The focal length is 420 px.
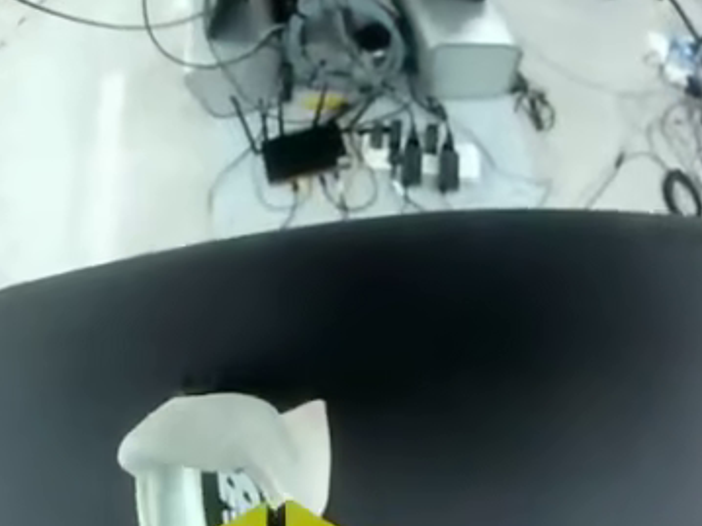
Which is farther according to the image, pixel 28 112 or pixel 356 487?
pixel 28 112

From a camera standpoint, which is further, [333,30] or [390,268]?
[333,30]

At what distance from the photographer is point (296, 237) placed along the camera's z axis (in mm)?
261

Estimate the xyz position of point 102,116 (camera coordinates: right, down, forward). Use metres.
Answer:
(-0.853, -0.581, 1.241)

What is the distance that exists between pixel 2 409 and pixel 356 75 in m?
0.991

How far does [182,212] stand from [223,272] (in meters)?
0.955

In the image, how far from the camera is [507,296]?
24.2 cm

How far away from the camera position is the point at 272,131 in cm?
99.1

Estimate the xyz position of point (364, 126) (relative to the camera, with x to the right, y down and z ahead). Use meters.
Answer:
(0.042, -0.334, 0.970)

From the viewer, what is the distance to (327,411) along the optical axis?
235 mm

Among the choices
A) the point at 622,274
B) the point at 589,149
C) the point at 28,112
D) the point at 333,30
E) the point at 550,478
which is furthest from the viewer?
the point at 28,112

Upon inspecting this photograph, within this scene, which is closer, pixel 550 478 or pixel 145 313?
pixel 550 478

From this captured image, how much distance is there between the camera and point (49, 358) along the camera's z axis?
0.259 metres

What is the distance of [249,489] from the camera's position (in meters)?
0.170

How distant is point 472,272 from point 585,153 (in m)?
1.083

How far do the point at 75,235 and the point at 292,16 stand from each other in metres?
0.955

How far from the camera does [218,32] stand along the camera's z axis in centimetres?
81.8

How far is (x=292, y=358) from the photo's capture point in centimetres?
24.4

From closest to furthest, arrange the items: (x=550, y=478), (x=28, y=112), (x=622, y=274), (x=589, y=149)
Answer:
(x=550, y=478) → (x=622, y=274) → (x=589, y=149) → (x=28, y=112)

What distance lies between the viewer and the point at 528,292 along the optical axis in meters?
0.242

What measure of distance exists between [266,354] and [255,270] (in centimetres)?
5.4

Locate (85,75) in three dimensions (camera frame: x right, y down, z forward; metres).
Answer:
(-1.011, -0.837, 1.312)

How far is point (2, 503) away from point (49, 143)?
4.893 feet
